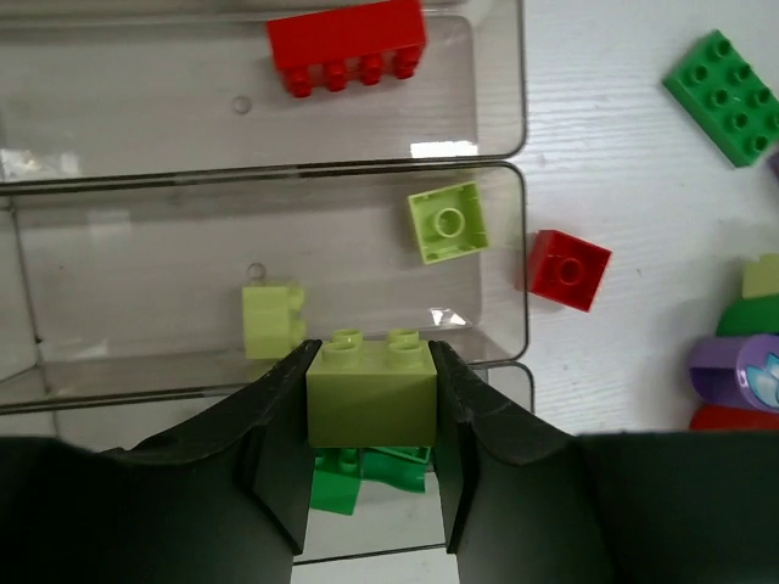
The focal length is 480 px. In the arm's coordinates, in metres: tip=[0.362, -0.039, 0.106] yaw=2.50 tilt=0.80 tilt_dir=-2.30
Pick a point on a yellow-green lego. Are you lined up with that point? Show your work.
Yellow-green lego: at (371, 399)
Where the gripper would land if it went straight down: (374, 350)
Gap right in the picture ≈ -0.002 m
Gap up in the picture ≈ -0.005 m
Picture right, in the arm's axes = (cos(yaw), sin(yaw)) = (cos(2.50), sin(2.50)) = (-0.801, 0.598)
Picture up, in the arm's axes = (-sin(yaw), cos(yaw)) = (-0.598, -0.801)
Move = gap right × picture right + gap up × picture up = -0.002 × (-0.801, 0.598) + (-0.005) × (-0.598, -0.801) = (0.005, 0.003) m
New position = tip + move = (0.362, -0.039) + (0.005, 0.003) = (0.367, -0.036) m
Distance to move = √(0.005² + 0.003²) = 0.006 m
Lined up (within 0.02 m)? 0.006 < 0.02, so yes
